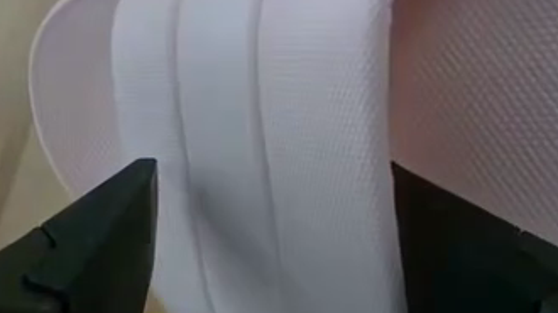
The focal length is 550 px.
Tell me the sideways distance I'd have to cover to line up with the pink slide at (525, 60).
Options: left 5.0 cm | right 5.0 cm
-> right 5.0 cm
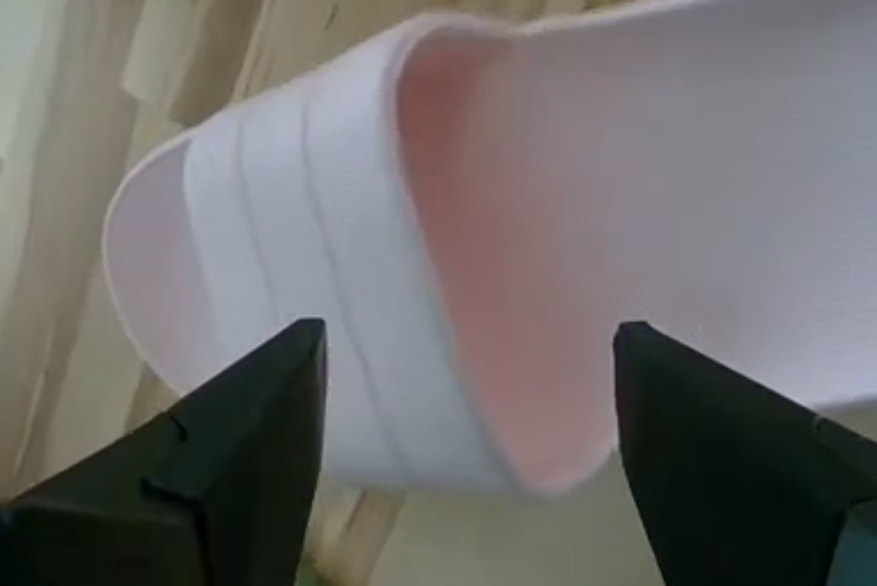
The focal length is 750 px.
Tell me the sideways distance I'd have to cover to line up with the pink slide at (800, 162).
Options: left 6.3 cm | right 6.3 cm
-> right 6.3 cm
